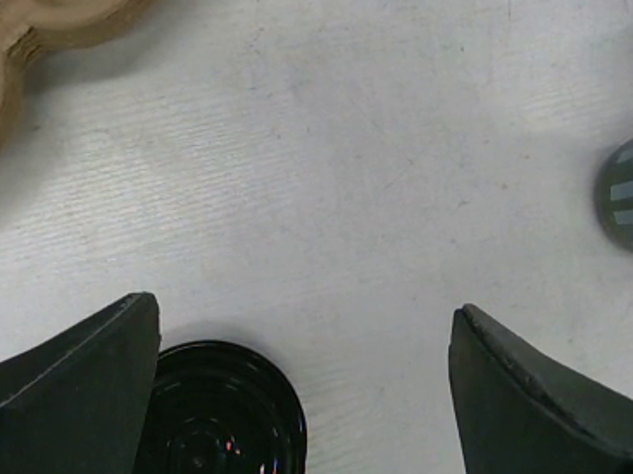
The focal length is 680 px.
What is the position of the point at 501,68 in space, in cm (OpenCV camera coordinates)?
(9.7, -8.8, 35.3)

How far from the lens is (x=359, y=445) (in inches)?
13.18

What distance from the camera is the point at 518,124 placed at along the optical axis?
35.3 cm

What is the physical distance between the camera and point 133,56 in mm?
323

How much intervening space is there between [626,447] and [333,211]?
0.268m

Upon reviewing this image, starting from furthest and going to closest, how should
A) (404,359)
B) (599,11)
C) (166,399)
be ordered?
1. (599,11)
2. (404,359)
3. (166,399)

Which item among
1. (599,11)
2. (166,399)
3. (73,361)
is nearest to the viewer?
(73,361)

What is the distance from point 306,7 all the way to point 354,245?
0.121 metres

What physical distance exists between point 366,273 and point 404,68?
0.348 ft

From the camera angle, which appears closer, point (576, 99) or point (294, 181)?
point (294, 181)

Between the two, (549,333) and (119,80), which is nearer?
(119,80)

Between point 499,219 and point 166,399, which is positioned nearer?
point 166,399

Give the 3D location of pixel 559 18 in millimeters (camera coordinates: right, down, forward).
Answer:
(130, -117, 359)

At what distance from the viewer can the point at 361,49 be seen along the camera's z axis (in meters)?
0.341

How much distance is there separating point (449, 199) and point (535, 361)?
0.805 ft

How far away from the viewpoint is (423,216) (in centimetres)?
34.4

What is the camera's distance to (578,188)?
0.358 metres

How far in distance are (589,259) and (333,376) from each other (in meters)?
0.149

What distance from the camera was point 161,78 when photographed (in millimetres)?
325

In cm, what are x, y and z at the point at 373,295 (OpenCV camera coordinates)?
(2.8, 2.9, 33.8)

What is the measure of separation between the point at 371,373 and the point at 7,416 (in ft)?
0.873

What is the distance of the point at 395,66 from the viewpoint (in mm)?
344

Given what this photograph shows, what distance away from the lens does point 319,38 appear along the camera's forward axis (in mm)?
338
